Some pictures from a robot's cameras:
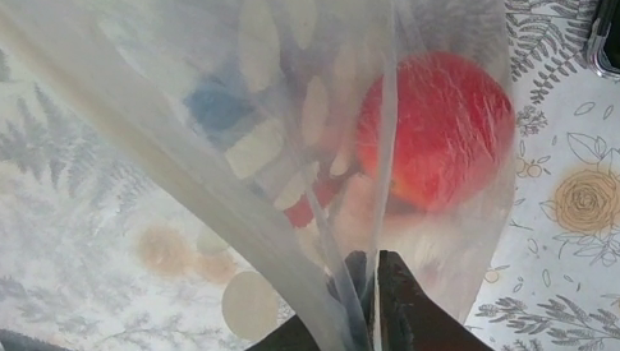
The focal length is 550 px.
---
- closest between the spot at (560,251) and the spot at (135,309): The spot at (560,251).
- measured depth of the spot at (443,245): 325mm.
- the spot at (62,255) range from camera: 432mm.
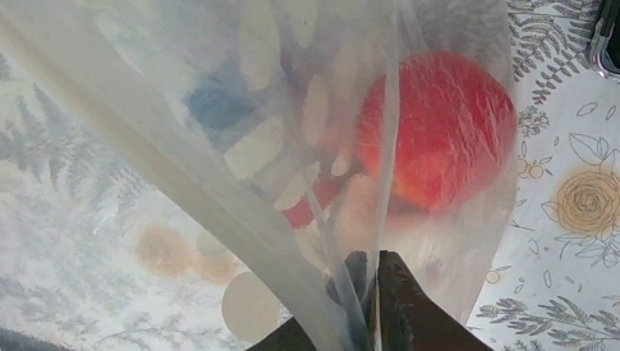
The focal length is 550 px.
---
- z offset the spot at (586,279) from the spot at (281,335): 240mm.
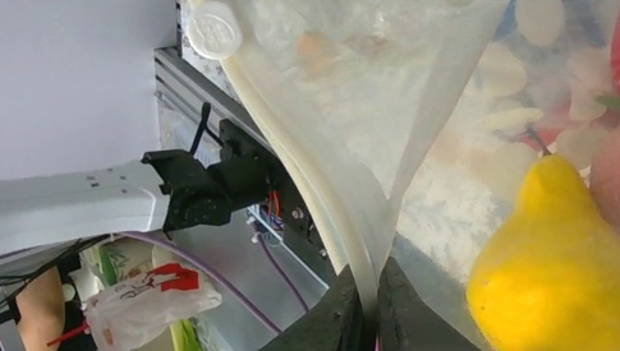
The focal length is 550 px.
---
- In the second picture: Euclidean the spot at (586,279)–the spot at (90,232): 344mm.
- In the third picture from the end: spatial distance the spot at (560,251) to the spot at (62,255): 355mm.
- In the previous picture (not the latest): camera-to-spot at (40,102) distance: 393mm.
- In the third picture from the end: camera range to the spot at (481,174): 287mm.
